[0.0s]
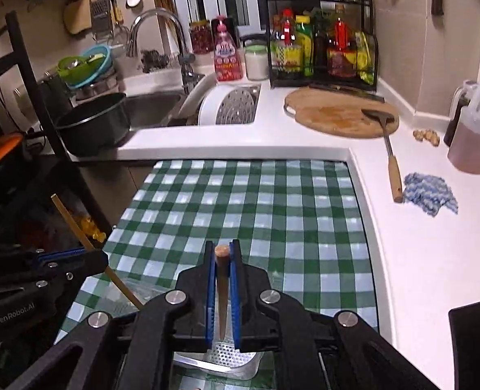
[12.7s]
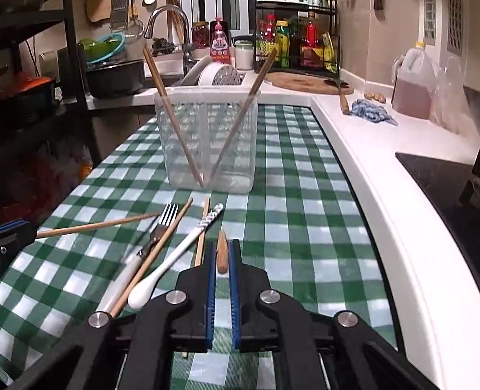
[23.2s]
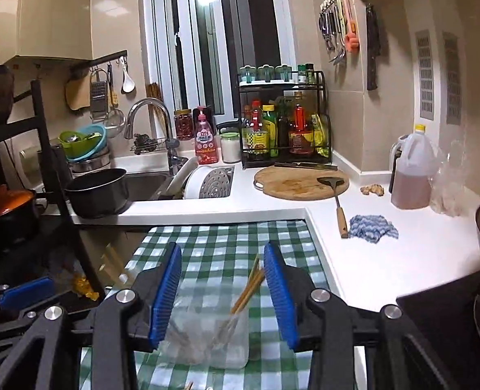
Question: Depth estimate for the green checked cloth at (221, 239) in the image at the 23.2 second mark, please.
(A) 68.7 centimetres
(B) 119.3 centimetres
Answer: A

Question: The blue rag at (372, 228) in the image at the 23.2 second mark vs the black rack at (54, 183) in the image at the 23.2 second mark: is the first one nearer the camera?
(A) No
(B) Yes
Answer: B

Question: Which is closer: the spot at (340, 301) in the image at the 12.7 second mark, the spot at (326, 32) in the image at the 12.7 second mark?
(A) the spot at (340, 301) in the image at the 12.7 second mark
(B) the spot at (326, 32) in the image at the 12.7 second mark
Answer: A

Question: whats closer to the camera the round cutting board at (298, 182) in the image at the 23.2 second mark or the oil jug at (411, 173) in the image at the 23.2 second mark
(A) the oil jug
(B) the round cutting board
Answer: A

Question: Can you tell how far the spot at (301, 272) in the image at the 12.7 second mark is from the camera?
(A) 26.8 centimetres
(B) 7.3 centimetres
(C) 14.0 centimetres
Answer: A

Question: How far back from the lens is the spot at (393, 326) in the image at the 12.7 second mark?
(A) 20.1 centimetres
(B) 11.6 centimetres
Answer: A

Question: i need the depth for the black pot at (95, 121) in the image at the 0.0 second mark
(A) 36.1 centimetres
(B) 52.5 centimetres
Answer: B

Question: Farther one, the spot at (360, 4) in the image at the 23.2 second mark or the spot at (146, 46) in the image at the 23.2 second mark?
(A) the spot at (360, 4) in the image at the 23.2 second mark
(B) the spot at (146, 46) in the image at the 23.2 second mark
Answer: B

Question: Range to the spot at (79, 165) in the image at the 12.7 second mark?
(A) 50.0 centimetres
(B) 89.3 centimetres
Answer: B

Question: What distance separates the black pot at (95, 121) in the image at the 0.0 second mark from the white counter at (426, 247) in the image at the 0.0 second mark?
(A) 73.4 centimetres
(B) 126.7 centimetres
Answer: A

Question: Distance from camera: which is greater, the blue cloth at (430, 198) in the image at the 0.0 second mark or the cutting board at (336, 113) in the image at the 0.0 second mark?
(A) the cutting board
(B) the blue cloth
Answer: A

